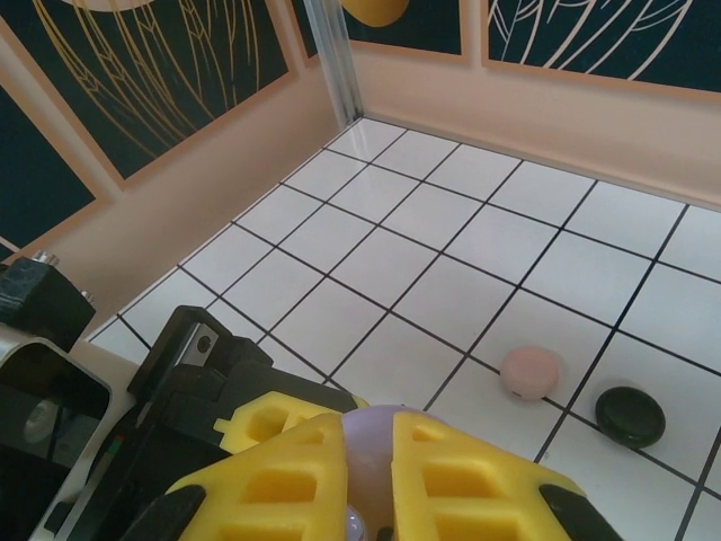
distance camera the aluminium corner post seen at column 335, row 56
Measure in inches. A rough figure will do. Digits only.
29
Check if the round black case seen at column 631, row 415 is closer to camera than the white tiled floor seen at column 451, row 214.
yes
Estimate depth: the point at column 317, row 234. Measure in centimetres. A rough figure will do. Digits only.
60
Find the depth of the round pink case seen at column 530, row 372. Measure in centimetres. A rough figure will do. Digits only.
39
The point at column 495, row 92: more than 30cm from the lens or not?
yes
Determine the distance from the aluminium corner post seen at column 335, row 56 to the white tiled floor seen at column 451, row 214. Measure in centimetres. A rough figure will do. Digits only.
37
